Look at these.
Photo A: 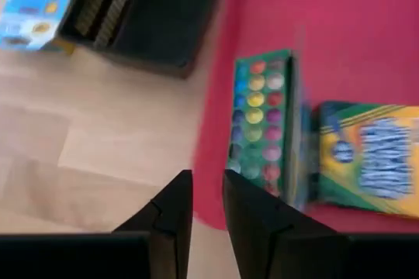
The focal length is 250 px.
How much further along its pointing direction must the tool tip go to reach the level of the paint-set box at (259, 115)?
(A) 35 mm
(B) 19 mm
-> B
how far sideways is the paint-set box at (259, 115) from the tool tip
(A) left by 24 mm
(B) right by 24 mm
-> B
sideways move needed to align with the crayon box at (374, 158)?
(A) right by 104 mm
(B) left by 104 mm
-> A
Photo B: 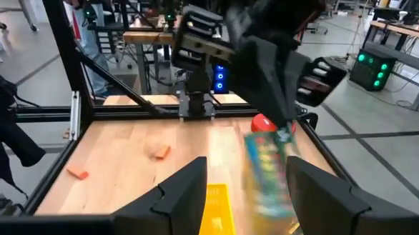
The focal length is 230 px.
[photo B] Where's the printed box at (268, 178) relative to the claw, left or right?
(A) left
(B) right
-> B
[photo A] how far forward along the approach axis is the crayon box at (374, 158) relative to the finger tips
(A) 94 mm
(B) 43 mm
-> B
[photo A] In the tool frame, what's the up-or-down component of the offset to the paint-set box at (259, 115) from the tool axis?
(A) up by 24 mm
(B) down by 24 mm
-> A
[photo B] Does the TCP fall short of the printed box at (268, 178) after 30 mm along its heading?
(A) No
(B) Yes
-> B
